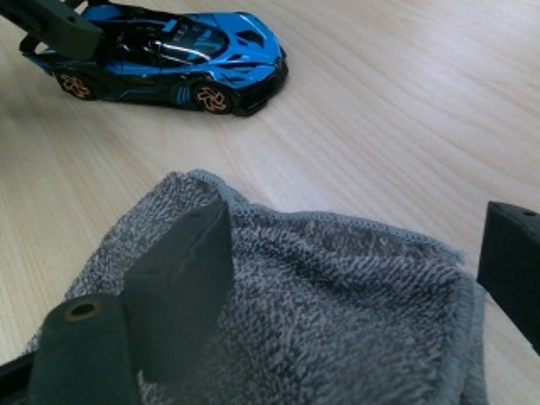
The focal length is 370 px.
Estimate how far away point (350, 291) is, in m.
0.106
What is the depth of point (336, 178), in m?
0.183
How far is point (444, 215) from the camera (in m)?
0.168
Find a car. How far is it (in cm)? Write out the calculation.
Pixel: (171, 64)
Edges: (20, 46), (288, 68)
Span in pixels = √((288 - 20)² + (68 - 46)²) = 269 px
True span ≈ 15.0 cm
Distance from the camera = focal length · true span / span in pixels = 370 · 15.0 / 269 = 20.6 cm
